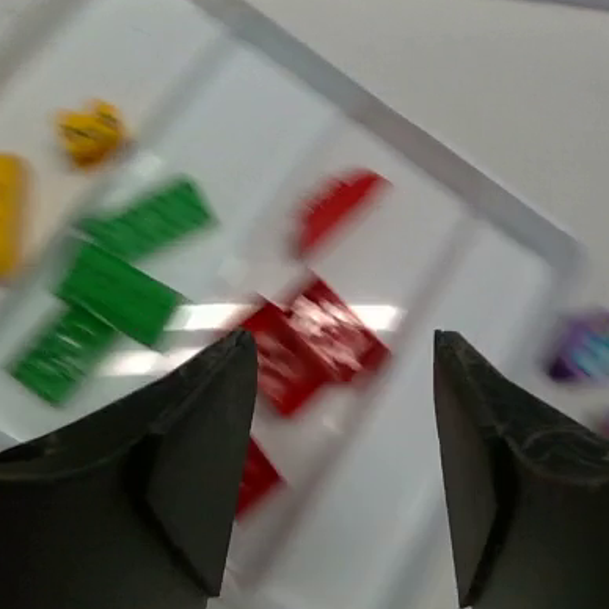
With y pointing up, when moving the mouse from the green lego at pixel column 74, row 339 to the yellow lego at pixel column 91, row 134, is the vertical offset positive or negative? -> Positive
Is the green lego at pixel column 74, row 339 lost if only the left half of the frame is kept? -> No
